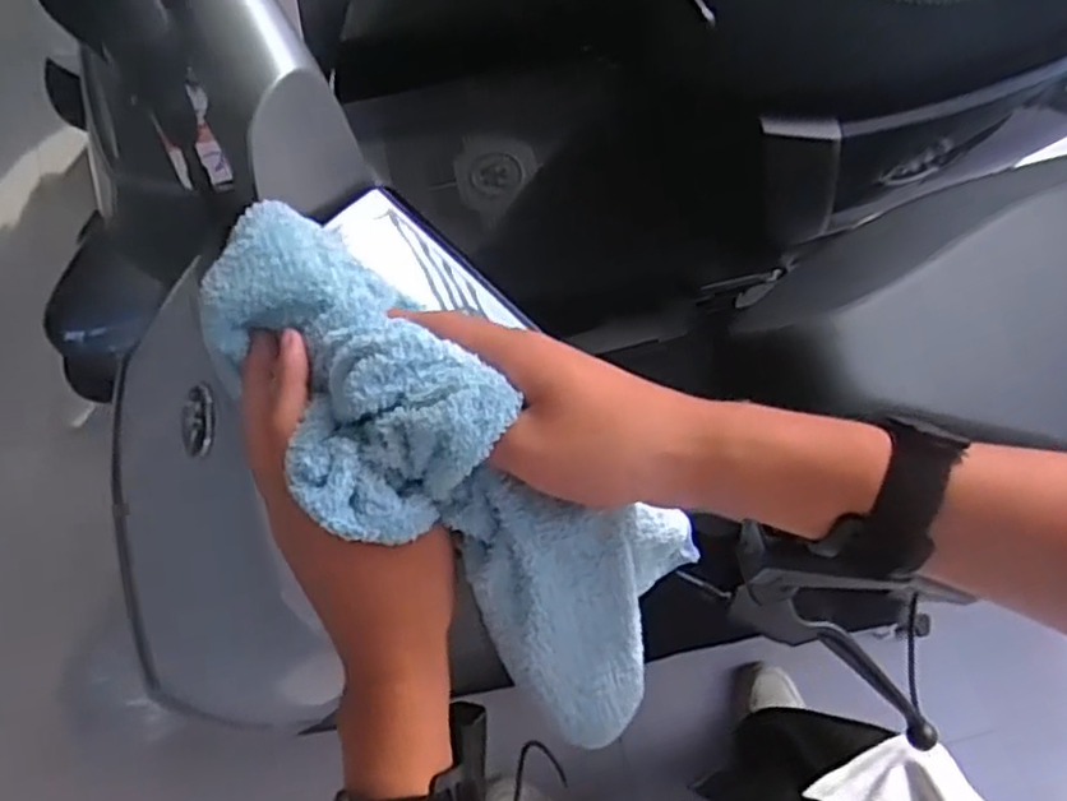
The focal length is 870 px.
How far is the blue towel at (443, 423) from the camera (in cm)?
36.6
